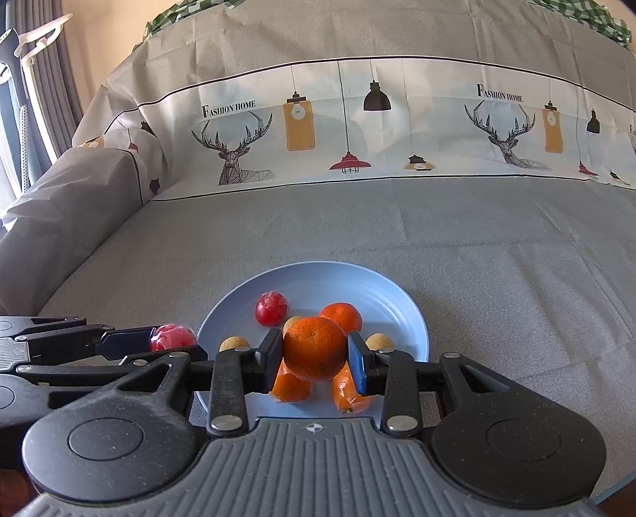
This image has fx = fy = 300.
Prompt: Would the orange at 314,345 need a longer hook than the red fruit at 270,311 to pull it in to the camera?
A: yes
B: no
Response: B

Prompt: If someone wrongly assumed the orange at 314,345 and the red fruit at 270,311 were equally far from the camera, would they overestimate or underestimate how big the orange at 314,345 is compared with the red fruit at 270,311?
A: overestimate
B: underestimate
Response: A

